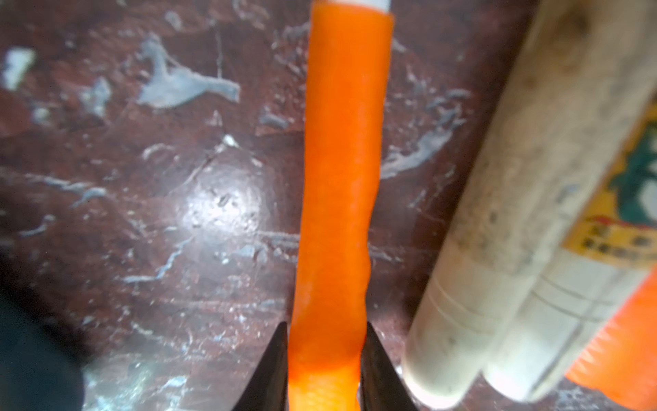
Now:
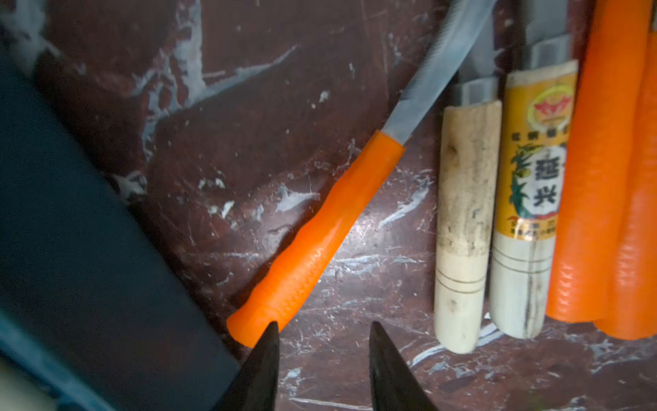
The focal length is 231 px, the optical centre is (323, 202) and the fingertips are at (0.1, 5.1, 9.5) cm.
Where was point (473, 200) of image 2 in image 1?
[575, 164]
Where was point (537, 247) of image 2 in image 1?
[621, 281]
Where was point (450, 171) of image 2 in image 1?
[544, 86]
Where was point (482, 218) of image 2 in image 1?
[573, 205]
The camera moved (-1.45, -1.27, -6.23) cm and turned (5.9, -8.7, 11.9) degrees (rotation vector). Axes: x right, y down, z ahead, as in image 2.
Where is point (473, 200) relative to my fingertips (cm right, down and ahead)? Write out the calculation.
Match in image 1: (575, 164)
Lens distortion: small
Corrected for the turn = (575, 164) rotated by (-5.9, 8.7, -11.9) degrees = (644, 119)
Parallax in x = 644 - 473 = 171 px
Pixels from centre = 644 - 323 = 321 px
Depth = (focal length · move right - pixels from centre · move ahead) / parallax = (231 · (-1.45) - 321 · (-6.23)) / 171 = (-334.95 - (-1999.83)) / 171 = 1664.88 / 171 = 9.7 cm
Right of the camera = (x - centre x) · depth / focal length = (473 - 323) · 9.7 / 231 = 6.3 cm
Down from the camera = (y - centre y) · depth / focal length = (200 - 202) · 9.7 / 231 = -0.1 cm
Offset = (right, down, depth) - fingertips = (6.3, -0.1, 9.7) - (0.1, 5.1, 9.5) = (6.2, -5.2, 0.2) cm
Between the fingers? no
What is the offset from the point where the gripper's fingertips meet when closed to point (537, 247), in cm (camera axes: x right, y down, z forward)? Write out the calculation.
Match in image 1: (621, 281)
Lens distortion: small
Corrected for the turn = (621, 281) rotated by (-5.9, 8.7, -11.9) degrees = (769, 246)
Parallax in x = 769 - 537 = 232 px
Pixels from centre = 769 - 323 = 446 px
Depth = (focal length · move right - pixels from centre · move ahead) / parallax = (231 · (-1.45) - 446 · (-6.23)) / 232 = (-334.95 - (-2778.58)) / 232 = 2443.63 / 232 = 10.5 cm
Right of the camera ≈ 9.8 cm
Down from the camera ≈ 1.9 cm
Offset = (right, down, depth) - fingertips = (9.8, 1.9, 10.5) - (0.1, 5.1, 9.5) = (9.7, -3.2, 1.0) cm
Between the fingers? no
